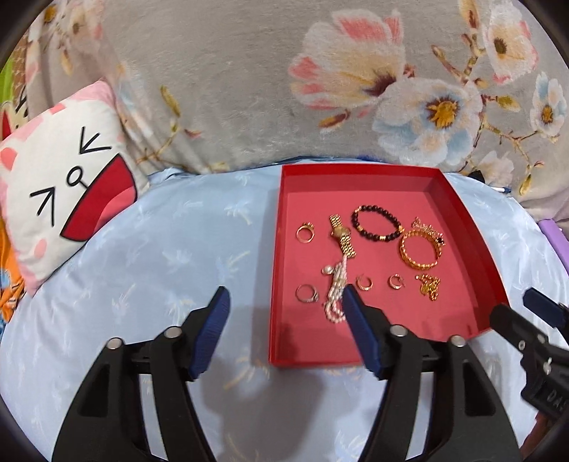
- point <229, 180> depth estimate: 376 mm
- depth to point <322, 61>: 244 mm
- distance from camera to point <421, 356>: 56 mm
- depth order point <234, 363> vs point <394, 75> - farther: point <394, 75>
